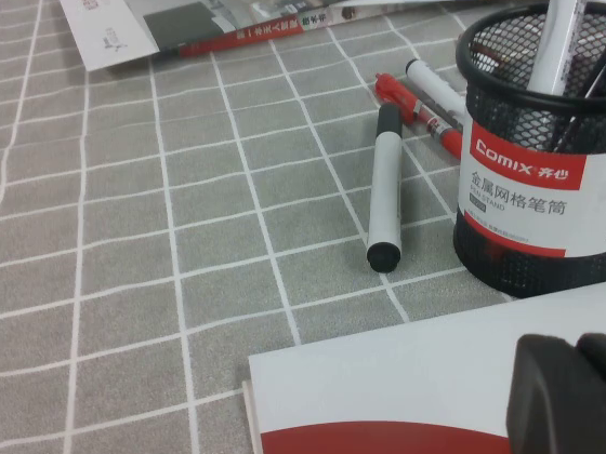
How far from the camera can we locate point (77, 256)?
0.346 metres

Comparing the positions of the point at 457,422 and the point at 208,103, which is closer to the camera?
the point at 457,422

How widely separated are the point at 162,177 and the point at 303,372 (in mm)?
177

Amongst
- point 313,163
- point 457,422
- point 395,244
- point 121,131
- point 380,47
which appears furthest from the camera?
point 380,47

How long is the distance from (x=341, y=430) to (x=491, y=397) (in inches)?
2.33

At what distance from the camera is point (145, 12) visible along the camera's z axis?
1.814 ft

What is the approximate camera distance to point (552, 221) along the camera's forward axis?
265 millimetres

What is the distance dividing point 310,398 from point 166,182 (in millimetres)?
184

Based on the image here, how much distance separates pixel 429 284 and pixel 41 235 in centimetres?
21.1

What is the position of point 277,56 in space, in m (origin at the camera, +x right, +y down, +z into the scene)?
(-0.019, -0.131, 0.510)

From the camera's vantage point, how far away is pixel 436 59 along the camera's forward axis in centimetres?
48.0

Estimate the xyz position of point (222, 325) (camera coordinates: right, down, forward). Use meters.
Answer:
(-0.037, 0.045, 0.298)

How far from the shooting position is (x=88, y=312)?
0.313 metres

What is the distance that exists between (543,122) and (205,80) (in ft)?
1.003

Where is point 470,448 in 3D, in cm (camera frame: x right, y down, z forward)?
(6.0, 8.0, 23.4)

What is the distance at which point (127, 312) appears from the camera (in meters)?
0.310

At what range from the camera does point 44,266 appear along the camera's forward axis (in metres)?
0.342

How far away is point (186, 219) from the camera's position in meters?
0.361

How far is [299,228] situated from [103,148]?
0.521 ft

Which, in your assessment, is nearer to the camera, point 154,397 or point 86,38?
point 154,397

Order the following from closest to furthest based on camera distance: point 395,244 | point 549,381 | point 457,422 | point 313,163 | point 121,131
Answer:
1. point 549,381
2. point 457,422
3. point 395,244
4. point 313,163
5. point 121,131

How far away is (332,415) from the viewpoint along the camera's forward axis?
0.820 ft
